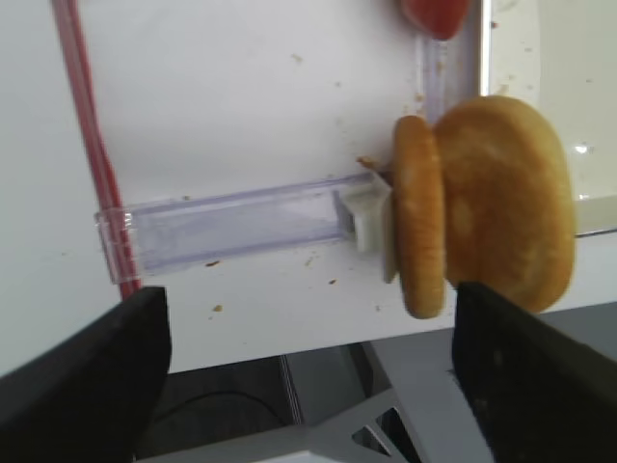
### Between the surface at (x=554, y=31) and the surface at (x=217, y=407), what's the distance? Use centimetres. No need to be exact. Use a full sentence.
The surface at (x=217, y=407) lies at a distance from the surface at (x=554, y=31) of about 111 centimetres.

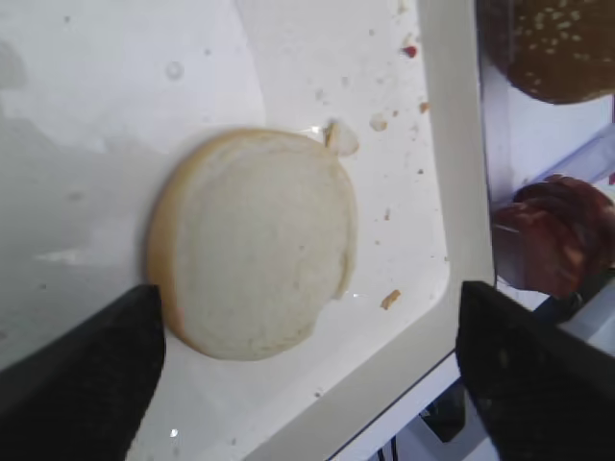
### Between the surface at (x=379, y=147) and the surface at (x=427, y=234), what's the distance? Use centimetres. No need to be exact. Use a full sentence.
The surface at (x=427, y=234) lies at a distance from the surface at (x=379, y=147) of about 6 centimetres.

